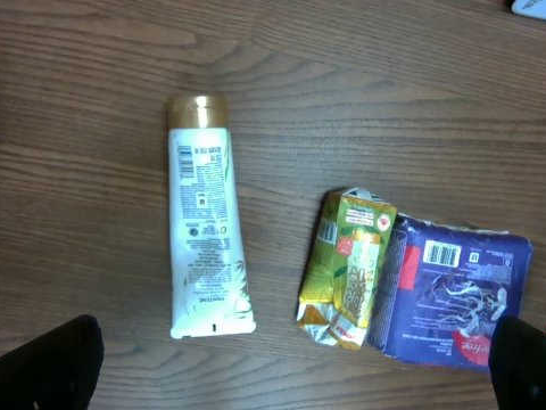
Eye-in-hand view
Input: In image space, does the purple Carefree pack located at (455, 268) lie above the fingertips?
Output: Yep.
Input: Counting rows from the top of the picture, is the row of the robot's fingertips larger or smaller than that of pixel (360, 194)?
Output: Larger.
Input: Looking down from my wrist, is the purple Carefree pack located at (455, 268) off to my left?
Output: nope
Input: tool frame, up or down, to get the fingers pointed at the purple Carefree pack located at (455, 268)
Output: Down.
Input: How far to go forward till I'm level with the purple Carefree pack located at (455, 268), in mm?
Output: 190 mm.
